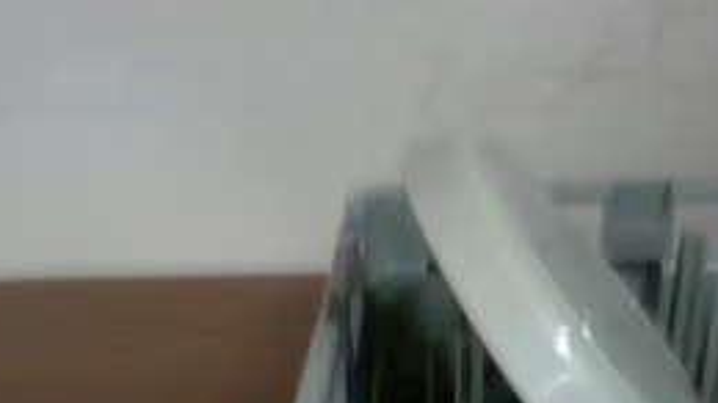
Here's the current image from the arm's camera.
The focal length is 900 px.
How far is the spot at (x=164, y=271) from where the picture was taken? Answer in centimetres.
65.0
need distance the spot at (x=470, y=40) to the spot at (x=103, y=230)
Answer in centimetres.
28.7
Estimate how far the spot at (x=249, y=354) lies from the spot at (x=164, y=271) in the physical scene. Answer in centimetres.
14.7
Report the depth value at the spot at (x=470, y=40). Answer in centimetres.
59.1
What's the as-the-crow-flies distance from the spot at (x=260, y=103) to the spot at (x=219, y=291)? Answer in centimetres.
13.2
